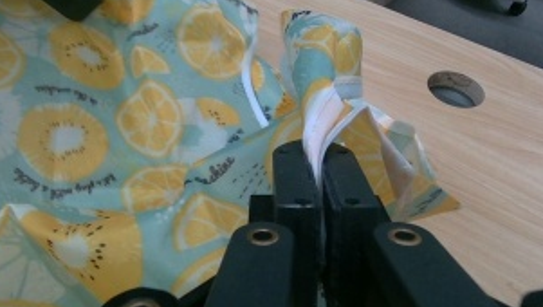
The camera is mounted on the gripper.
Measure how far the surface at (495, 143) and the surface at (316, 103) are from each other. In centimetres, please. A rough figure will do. Around 24 cm.
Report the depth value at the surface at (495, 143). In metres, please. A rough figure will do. Approximately 0.30 m.
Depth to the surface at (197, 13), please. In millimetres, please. Roughly 260 mm from the viewpoint.
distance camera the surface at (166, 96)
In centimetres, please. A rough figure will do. The depth is 25 cm.
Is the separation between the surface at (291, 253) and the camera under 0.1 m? yes
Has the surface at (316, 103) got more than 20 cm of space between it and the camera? no
